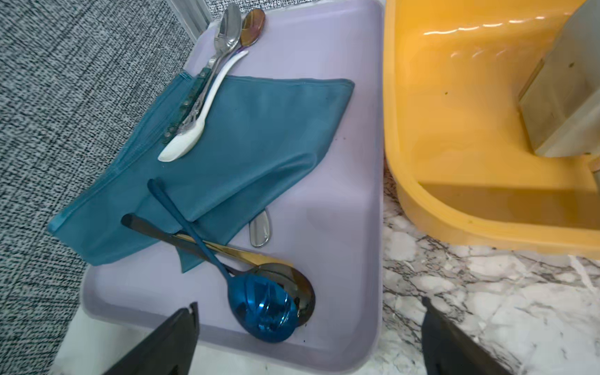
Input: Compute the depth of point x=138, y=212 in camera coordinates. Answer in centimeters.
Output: roughly 23.6 centimeters
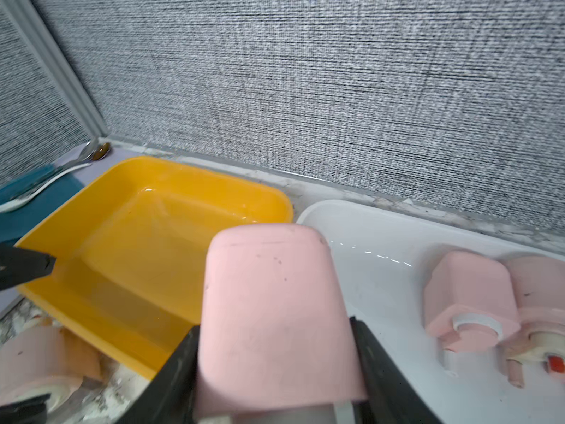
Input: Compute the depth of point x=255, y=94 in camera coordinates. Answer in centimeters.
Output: roughly 43.4 centimeters
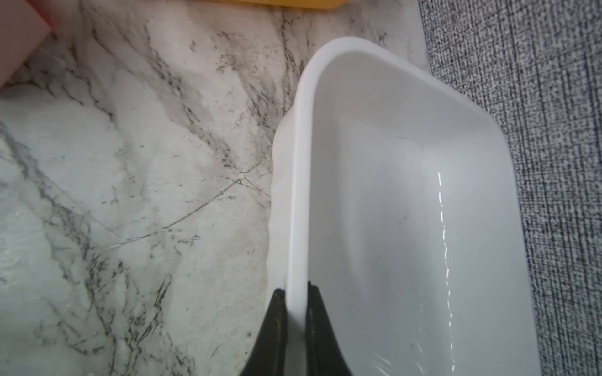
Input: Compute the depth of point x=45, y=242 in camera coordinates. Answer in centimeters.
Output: roughly 12.5 centimeters
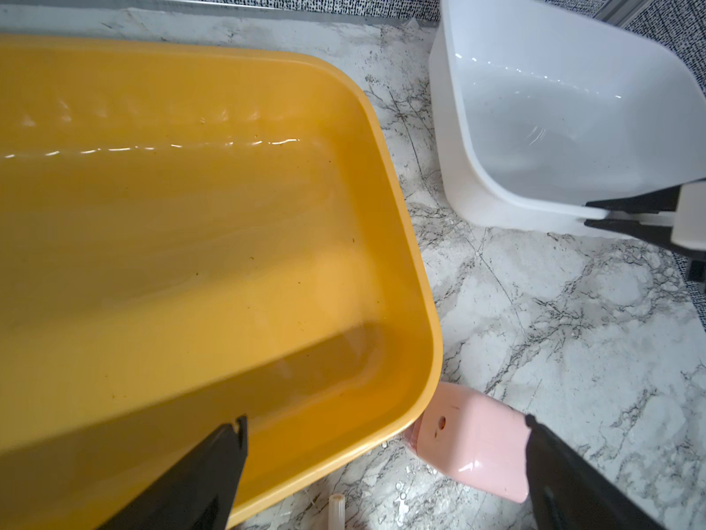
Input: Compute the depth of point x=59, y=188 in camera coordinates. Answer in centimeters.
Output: roughly 21.3 centimeters
